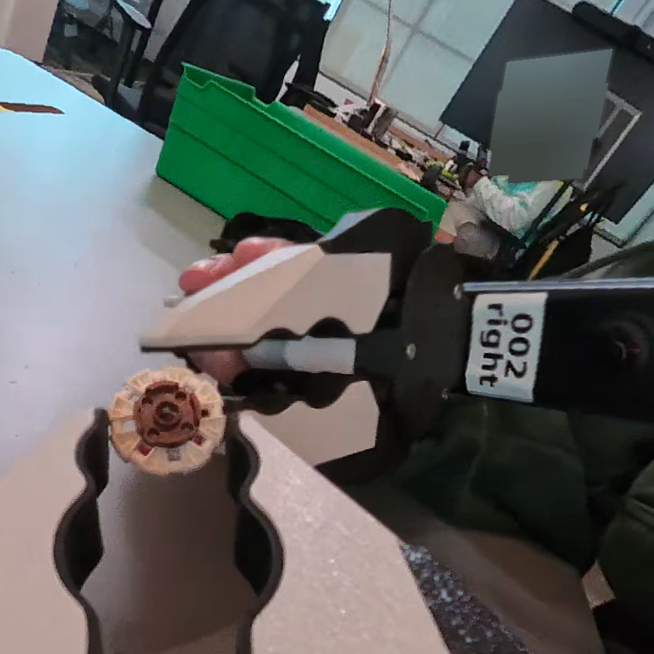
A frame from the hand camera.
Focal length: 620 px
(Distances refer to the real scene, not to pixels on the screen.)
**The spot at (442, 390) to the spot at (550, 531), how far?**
193 mm

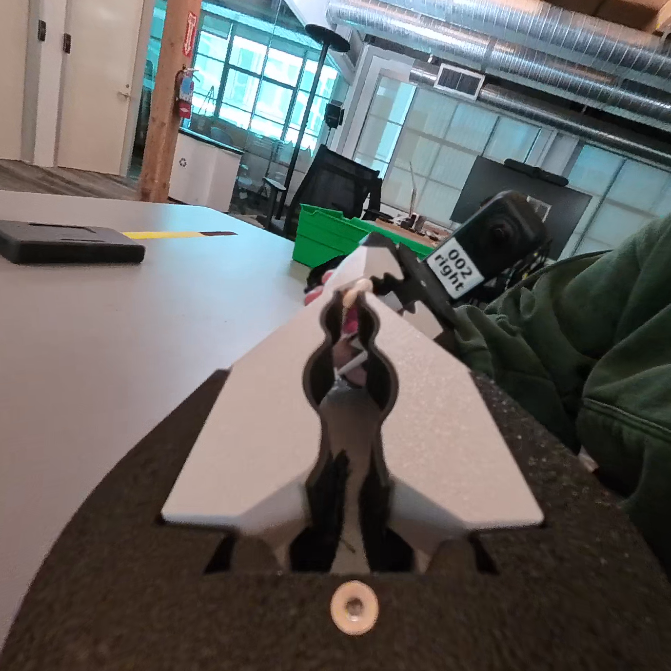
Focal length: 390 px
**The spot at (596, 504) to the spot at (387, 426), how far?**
38 mm

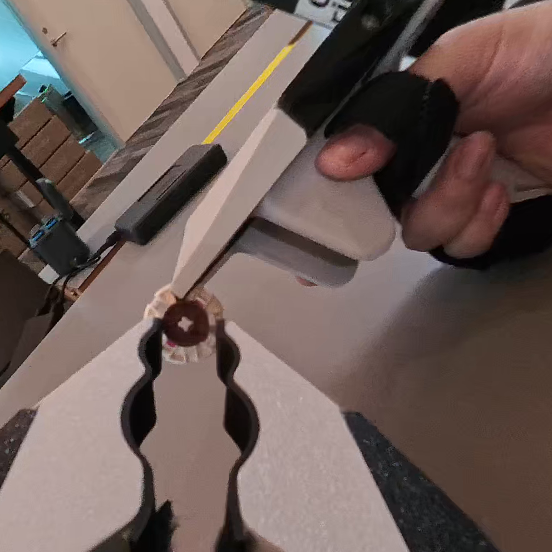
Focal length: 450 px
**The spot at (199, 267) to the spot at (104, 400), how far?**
67 mm

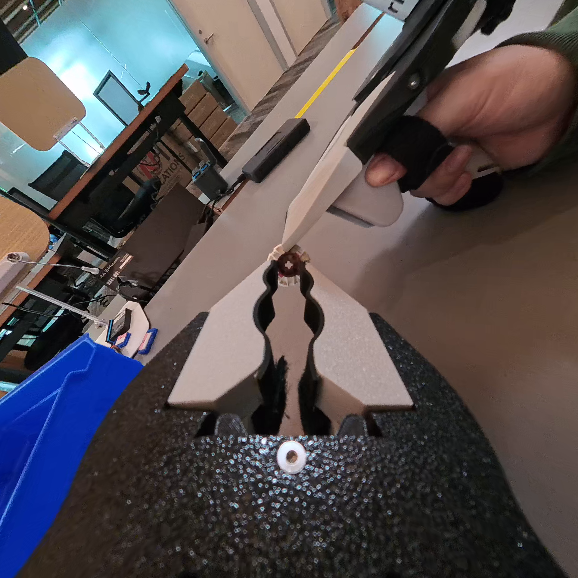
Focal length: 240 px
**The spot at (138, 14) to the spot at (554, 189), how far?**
4362 mm

